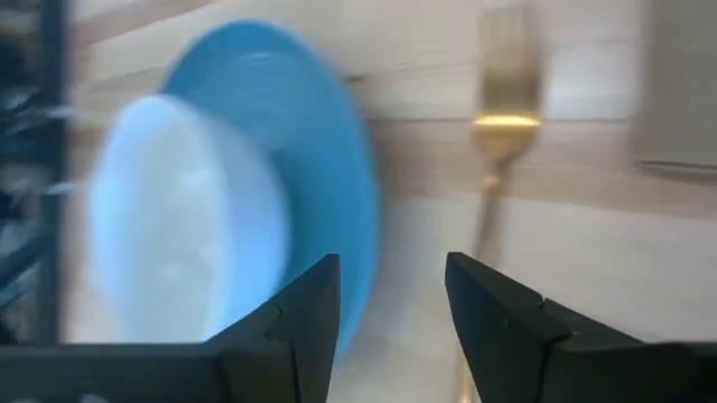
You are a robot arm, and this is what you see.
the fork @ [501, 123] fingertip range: 94 millimeters.
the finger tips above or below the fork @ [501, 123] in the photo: Below.
